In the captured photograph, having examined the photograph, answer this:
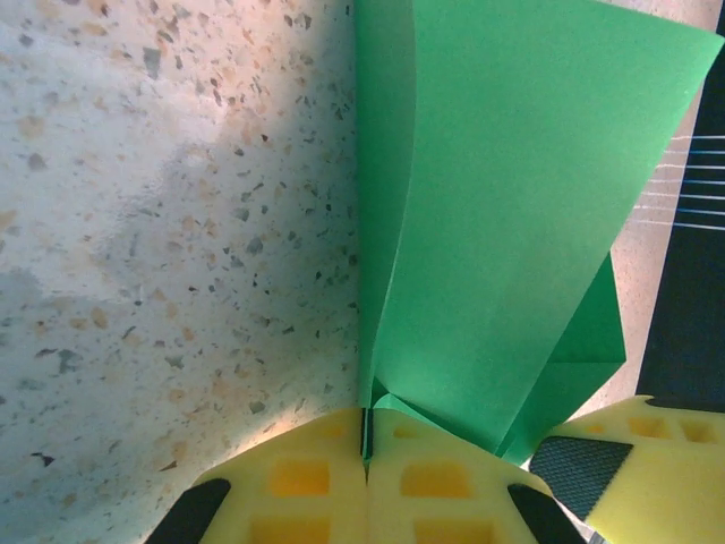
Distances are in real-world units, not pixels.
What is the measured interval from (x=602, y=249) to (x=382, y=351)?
0.054m

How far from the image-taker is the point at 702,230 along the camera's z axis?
52.4 cm

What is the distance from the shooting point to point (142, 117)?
6.7 cm

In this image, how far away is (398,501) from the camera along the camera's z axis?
0.190 ft

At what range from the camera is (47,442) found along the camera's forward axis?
66 mm

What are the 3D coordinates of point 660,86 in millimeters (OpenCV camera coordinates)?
(52, -32, 76)

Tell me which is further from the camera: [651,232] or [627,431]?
[651,232]

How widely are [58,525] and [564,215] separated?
104mm

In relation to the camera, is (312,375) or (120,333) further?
(312,375)

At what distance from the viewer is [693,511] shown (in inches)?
4.37

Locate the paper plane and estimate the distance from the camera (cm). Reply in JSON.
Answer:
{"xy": [509, 204], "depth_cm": 8.9}

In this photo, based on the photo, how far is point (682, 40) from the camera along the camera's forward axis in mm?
73

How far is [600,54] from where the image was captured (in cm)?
7.6

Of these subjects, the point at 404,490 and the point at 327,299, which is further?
the point at 327,299

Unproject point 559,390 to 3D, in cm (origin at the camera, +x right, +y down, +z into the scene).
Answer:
(5.3, 3.2, 11.9)

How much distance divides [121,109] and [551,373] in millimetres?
113

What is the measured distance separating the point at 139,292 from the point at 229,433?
36 mm

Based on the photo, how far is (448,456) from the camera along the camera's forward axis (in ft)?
0.229
